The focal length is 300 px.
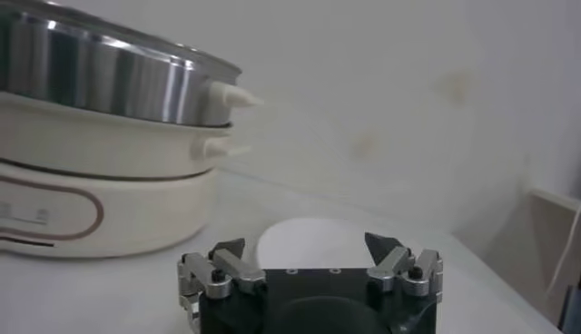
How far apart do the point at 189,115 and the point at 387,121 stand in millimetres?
501

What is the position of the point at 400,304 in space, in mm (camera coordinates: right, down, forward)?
(50, 62, 139)

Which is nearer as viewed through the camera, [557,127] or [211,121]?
[211,121]

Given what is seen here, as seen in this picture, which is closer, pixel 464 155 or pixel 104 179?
pixel 104 179

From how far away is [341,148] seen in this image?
27.65 inches

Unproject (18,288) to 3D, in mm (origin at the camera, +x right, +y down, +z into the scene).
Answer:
(-228, 96, 247)

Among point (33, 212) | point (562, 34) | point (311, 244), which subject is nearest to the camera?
point (33, 212)

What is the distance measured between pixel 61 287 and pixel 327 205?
498 mm

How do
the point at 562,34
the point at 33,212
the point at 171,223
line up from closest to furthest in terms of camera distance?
the point at 33,212, the point at 171,223, the point at 562,34

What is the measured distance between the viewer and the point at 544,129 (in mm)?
673

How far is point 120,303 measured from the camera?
0.843ft

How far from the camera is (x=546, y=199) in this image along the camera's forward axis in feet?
2.179

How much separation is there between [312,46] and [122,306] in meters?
0.599

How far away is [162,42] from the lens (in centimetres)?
26.7

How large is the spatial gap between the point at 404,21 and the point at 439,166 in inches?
13.18

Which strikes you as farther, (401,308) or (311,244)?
(311,244)

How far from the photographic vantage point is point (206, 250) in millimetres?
373

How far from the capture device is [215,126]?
0.347 meters

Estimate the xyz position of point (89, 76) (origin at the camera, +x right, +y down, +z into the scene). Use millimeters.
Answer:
(-167, -79, 244)

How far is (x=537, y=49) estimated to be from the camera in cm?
64.2

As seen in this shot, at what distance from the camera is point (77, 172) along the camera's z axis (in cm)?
26.7

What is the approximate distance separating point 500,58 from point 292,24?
1.514ft

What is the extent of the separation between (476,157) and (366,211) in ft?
0.934
